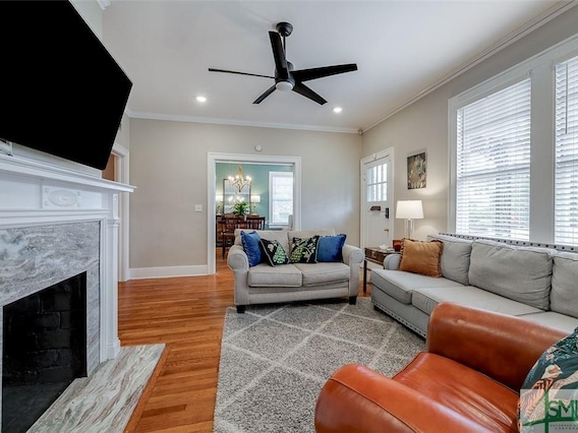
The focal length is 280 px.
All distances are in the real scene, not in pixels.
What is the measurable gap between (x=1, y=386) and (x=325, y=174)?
4695mm

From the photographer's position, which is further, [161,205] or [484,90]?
[161,205]

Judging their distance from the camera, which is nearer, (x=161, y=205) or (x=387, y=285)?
(x=387, y=285)

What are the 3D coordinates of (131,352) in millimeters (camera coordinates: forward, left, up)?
(2184, 1203, -1044)

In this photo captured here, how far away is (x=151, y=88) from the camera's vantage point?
3.62m

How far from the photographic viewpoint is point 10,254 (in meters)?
1.28

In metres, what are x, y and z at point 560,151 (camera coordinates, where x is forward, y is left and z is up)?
(2.12, -2.15, 0.51)

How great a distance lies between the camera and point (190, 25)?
2.39m

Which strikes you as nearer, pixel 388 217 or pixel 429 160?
pixel 429 160

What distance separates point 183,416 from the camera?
152cm

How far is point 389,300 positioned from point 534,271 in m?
1.18

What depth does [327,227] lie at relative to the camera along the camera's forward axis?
529 centimetres

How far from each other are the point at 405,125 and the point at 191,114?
130 inches

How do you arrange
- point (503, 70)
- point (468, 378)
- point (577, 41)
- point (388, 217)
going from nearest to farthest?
point (468, 378), point (577, 41), point (503, 70), point (388, 217)

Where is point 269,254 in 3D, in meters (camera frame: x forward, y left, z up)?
(3.20, 0.22, -0.44)

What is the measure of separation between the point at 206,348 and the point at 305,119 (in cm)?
380

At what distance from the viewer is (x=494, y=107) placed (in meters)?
2.68

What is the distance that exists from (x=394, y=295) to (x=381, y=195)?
246 cm

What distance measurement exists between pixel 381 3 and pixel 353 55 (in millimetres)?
728

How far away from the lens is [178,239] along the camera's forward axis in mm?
4694

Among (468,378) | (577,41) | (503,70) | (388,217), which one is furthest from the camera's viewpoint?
(388,217)

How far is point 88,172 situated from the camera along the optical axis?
198cm

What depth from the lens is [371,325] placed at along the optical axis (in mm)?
2593
